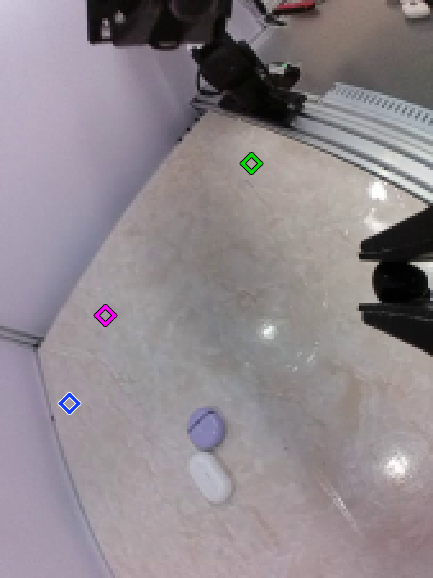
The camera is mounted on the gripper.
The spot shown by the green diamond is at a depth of 468 mm.
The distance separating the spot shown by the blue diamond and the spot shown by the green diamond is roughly 556 mm.
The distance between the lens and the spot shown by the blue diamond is 566 mm.
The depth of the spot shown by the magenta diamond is 573 mm.
